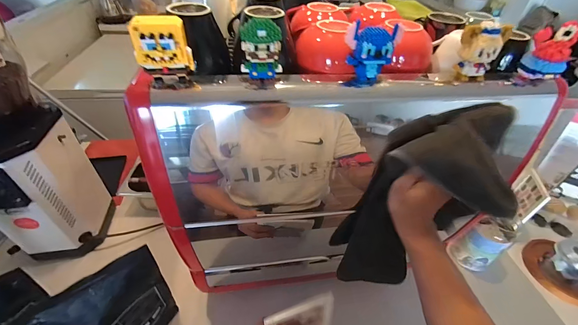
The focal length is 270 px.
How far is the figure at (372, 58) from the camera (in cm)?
30.0
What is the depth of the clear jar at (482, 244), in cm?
67.8
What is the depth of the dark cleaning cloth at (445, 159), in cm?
38.3
